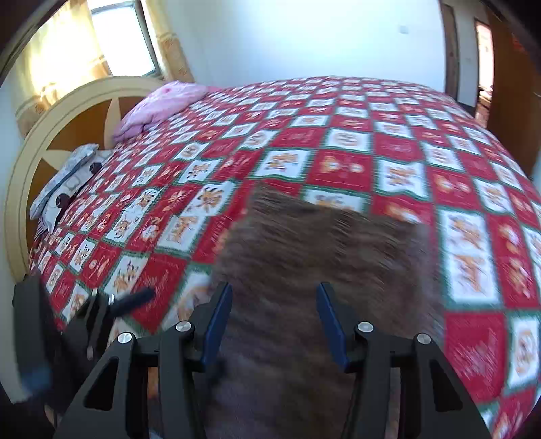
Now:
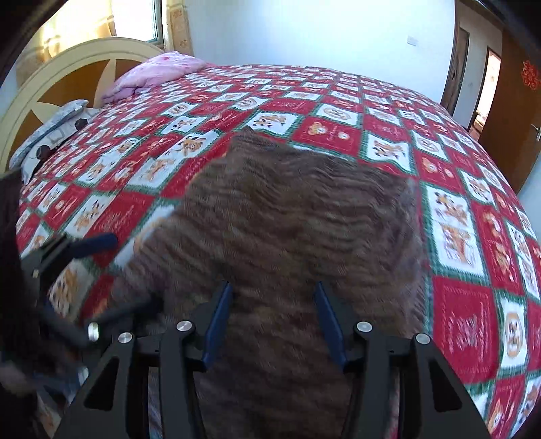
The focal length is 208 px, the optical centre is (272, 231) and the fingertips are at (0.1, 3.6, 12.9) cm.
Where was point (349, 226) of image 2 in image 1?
[363, 285]
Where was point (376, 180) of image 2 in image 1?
[390, 232]
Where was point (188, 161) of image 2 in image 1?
[210, 220]
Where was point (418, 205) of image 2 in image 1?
[431, 241]
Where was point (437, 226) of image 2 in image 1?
[451, 258]
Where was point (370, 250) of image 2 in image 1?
[382, 307]
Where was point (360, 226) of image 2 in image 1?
[373, 286]
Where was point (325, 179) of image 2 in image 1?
[341, 237]
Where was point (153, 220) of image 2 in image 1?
[190, 286]
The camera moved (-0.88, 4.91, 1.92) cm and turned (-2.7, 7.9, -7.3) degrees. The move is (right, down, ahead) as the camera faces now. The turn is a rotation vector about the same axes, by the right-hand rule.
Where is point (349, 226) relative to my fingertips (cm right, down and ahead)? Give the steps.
Match in image 1: (363, 285)
Lens distortion: too large to triangulate
Estimated depth ≈ 14.2 cm
Right of the camera ≈ 5.5 cm
Down from the camera ≈ -0.4 cm
From the fingertips = (right, down, depth) - fingertips = (5.5, -0.4, 14.2) - (0.1, 3.6, 12.9) = (5.4, -4.0, 1.3) cm
Is that point where the fingertips would close? no
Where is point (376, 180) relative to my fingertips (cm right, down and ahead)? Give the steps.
Match in image 1: (390, 232)
Lens distortion: too large to triangulate
Estimated depth ≈ 16.5 cm
Right of the camera ≈ 9.3 cm
Down from the camera ≈ -4.6 cm
From the fingertips = (right, down, depth) - fingertips = (9.3, -4.6, 16.5) - (0.1, 3.6, 12.9) = (9.2, -8.2, 3.6) cm
Is that point where the fingertips would close? no
